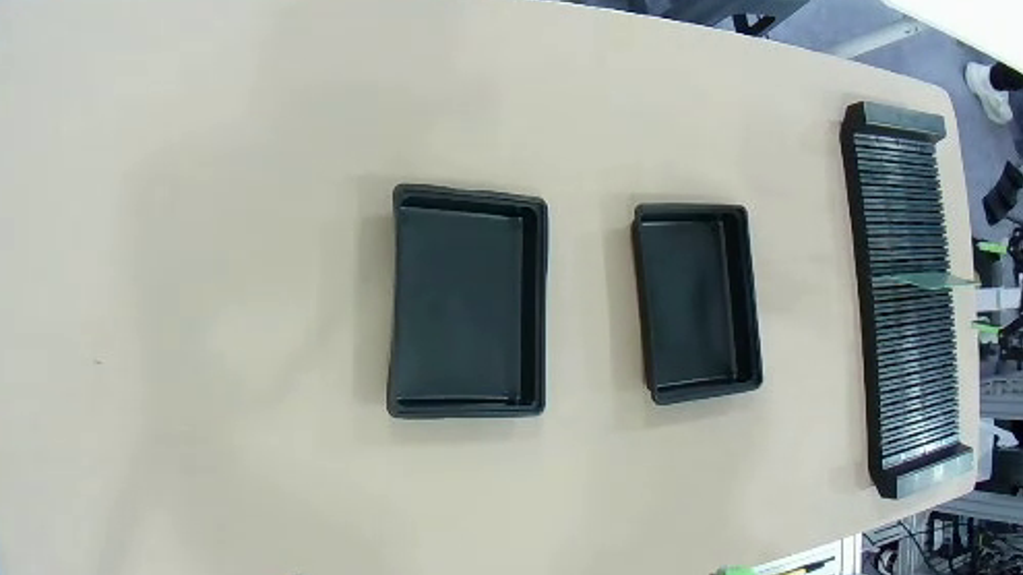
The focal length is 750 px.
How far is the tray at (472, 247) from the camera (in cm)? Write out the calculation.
Actual size: about 13.0 cm
Edge pixels: (394, 300), (543, 302)
Apparent size = sqrt((543 - 394)^2 + (302 - 300)^2) = 149 px
Depth = focal length * actual size / apparent size = 750 * 13.0 / 149 = 65.4 cm
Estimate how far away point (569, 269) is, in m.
0.682
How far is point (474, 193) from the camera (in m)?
0.617
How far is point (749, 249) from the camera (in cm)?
73.5
